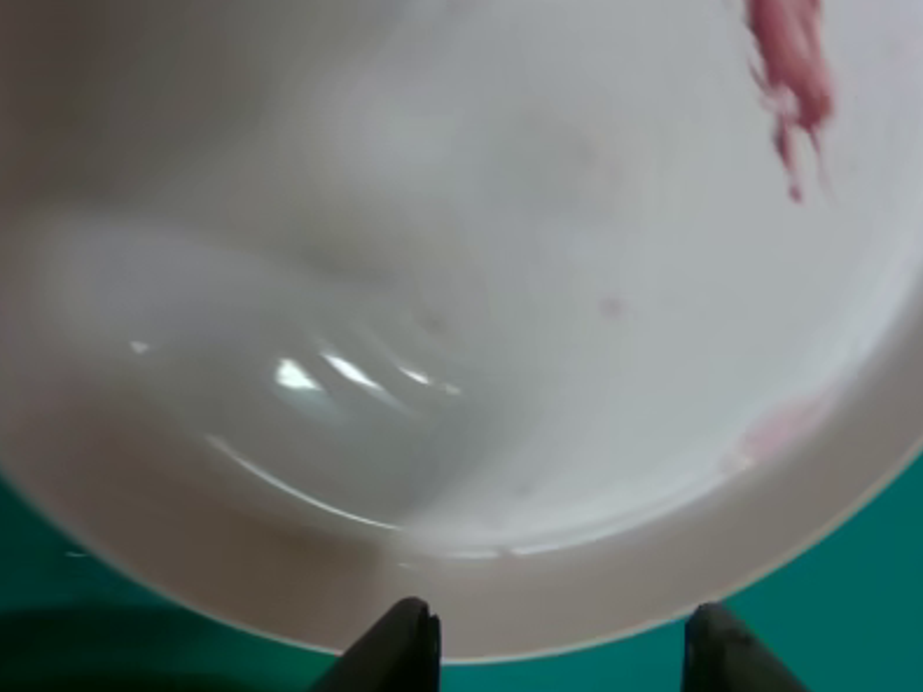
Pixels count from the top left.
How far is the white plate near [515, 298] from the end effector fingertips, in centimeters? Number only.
6.5
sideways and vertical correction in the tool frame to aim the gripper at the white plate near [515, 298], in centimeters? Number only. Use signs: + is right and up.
(-0.8, 2.3)
